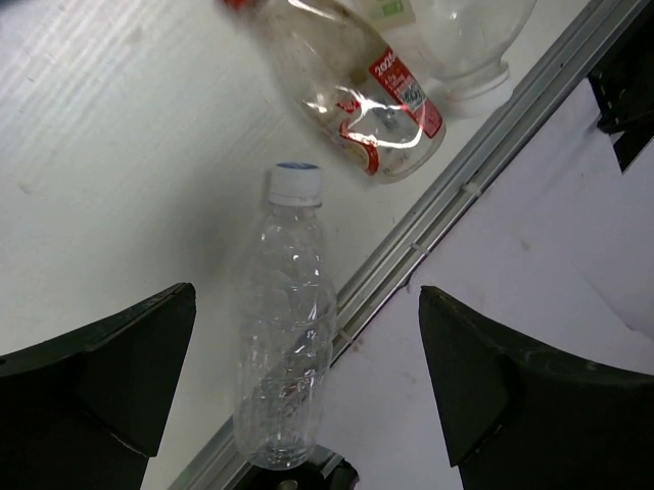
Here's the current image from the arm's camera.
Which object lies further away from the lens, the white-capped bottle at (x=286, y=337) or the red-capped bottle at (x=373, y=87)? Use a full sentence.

Ranking the white-capped bottle at (x=286, y=337) and the red-capped bottle at (x=373, y=87) by depth, the farther comes out as the white-capped bottle.

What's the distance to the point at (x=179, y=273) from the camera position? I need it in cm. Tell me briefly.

Measured from the camera, the point at (x=179, y=273) is 26cm away.

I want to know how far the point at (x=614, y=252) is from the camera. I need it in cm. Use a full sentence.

The range from the camera to the point at (x=614, y=252) is 42cm.

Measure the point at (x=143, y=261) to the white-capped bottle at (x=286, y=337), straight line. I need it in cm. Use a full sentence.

The actual distance between the point at (x=143, y=261) and the white-capped bottle at (x=286, y=337) is close to 12cm.

